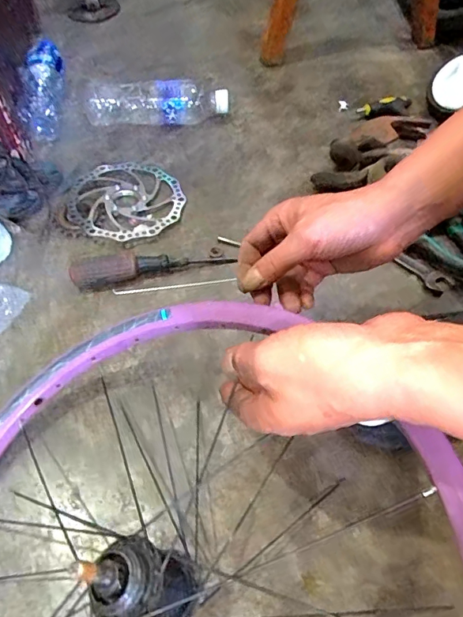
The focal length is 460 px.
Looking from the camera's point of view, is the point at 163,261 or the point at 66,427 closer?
the point at 66,427

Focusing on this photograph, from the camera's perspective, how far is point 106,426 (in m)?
0.448

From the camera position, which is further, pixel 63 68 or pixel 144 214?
pixel 63 68

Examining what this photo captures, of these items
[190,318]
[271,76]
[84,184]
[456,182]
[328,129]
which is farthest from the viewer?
[271,76]

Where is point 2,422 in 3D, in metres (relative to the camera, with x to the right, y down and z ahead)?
(-0.205, 0.102, 0.411)

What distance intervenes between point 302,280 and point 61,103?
546 mm

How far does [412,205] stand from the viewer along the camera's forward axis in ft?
1.148

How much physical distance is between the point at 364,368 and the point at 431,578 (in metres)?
0.254

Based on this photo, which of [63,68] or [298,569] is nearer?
[298,569]

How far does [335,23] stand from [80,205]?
68.7cm

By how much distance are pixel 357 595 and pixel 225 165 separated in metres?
0.532

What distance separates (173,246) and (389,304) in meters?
0.264

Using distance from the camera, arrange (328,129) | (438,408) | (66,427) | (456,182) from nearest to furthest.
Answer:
(438,408) < (456,182) < (66,427) < (328,129)

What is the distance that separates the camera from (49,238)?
0.578 meters

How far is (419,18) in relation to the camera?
2.576 ft

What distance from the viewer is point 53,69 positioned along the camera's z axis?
721 mm

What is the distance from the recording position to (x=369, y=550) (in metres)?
0.379

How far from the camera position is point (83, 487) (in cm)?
41.8

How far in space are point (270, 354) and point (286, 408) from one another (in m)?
0.030

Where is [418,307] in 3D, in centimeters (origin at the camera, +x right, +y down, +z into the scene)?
(21.0, -0.1, 51.8)

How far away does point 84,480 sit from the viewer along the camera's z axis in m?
0.422

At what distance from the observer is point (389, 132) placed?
2.143 ft

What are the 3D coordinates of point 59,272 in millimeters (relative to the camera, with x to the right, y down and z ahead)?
(-208, -44, 555)
